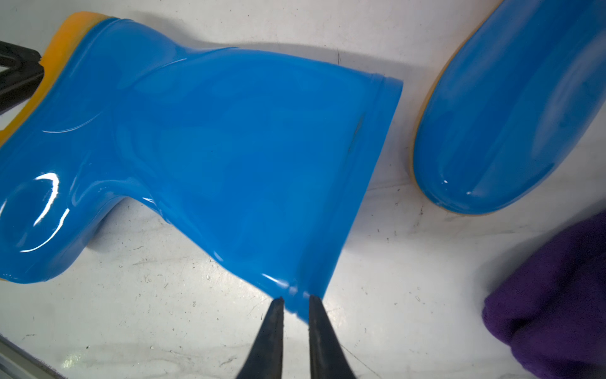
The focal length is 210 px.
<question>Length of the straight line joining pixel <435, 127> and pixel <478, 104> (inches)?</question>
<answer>Going straight from pixel <435, 127> to pixel <478, 104> covers 0.9in.</answer>
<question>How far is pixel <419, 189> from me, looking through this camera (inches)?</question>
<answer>By my estimate, pixel <419, 189> is 6.4in from the camera.</answer>
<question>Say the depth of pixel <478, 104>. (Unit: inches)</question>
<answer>Pixel <478, 104> is at a depth of 4.7in.</answer>
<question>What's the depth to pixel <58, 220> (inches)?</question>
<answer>The estimated depth of pixel <58, 220> from the camera is 6.3in.</answer>
